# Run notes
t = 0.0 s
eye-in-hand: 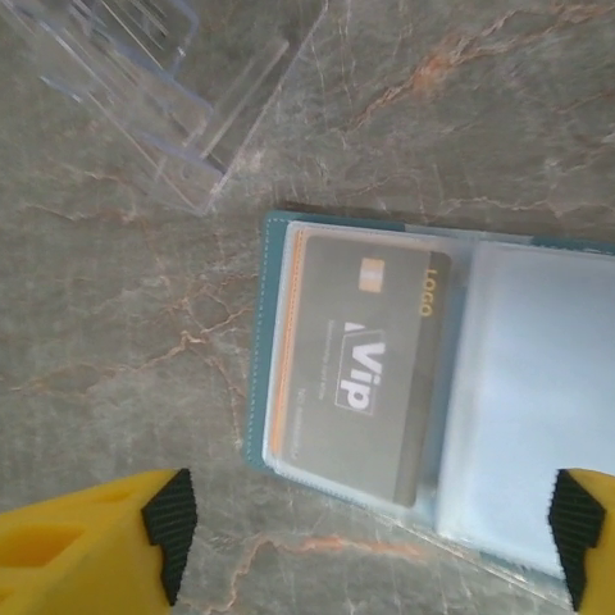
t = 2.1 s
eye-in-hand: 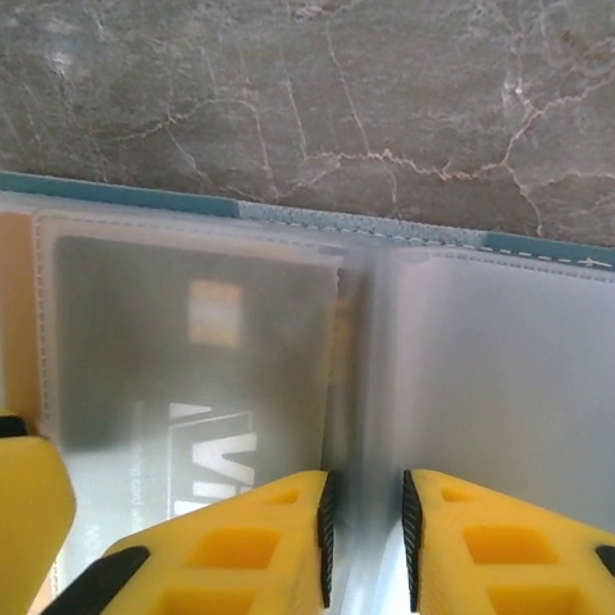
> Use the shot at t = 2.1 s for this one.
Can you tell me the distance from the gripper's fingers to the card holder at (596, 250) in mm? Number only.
58
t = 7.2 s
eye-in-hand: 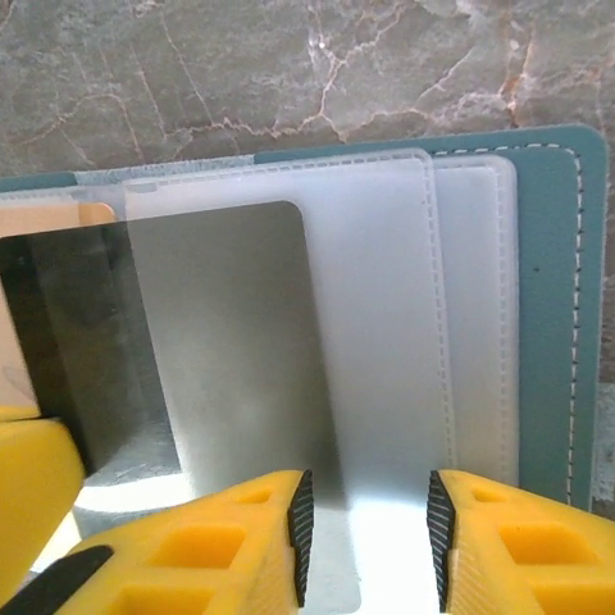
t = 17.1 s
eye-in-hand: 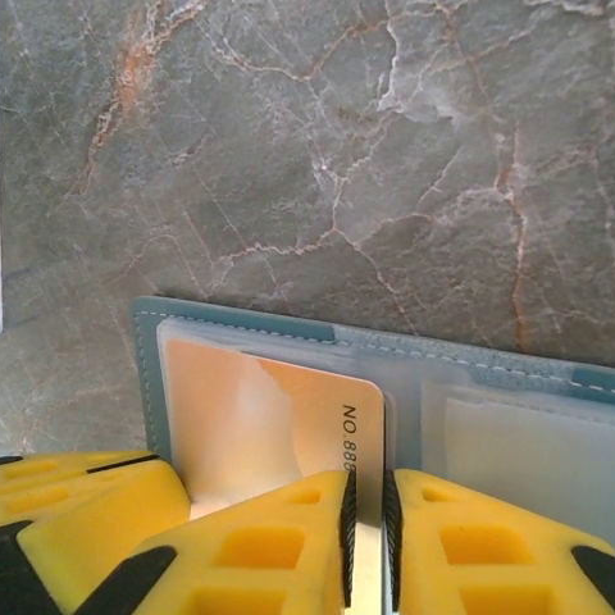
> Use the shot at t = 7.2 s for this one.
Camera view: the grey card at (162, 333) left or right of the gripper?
left
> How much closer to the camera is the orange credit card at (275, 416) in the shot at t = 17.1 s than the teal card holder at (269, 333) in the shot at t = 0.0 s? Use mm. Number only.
92
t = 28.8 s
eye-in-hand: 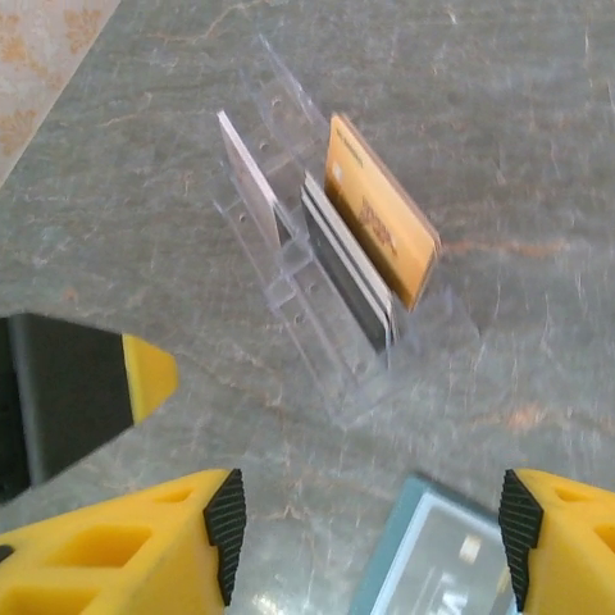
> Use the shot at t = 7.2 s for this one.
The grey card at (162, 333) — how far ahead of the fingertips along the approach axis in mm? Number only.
13
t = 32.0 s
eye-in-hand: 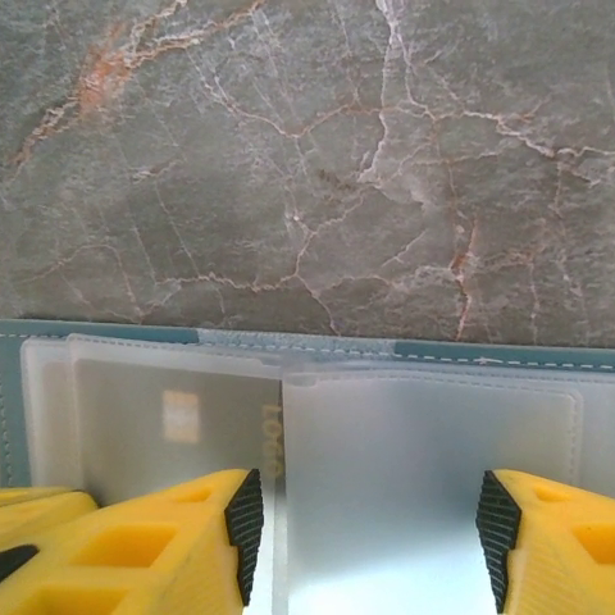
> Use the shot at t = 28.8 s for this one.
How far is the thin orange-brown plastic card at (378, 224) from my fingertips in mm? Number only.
154
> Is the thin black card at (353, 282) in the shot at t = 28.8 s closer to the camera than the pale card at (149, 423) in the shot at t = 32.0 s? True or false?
False.
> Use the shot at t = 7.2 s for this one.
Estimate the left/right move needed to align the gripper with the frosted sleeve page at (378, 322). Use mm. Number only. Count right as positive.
1
